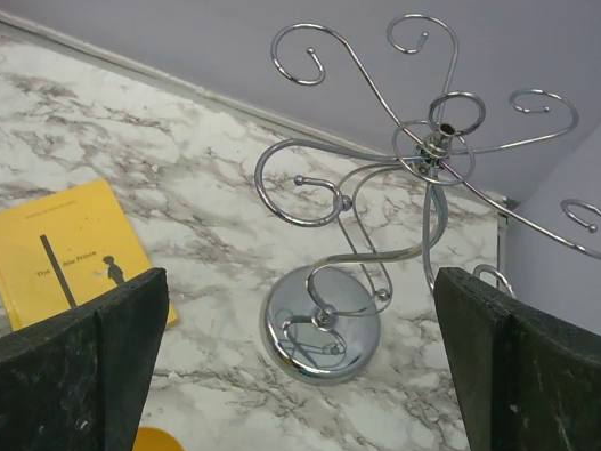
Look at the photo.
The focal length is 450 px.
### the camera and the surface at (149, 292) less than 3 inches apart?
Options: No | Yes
No

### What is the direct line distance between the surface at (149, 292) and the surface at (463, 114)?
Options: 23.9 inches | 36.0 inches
23.9 inches

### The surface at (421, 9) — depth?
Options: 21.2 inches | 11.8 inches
21.2 inches

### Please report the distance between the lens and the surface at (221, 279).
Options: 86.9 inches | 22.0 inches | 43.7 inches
22.0 inches

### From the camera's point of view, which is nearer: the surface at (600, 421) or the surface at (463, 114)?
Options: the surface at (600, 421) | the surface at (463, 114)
the surface at (600, 421)

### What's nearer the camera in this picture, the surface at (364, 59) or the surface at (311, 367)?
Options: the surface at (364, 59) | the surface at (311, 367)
the surface at (311, 367)

